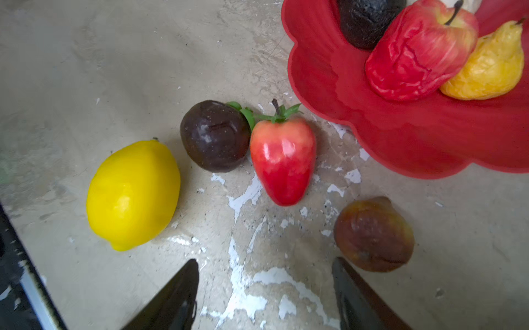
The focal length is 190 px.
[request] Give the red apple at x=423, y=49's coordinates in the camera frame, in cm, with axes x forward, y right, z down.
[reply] (14.5, 12.4, -8.3)
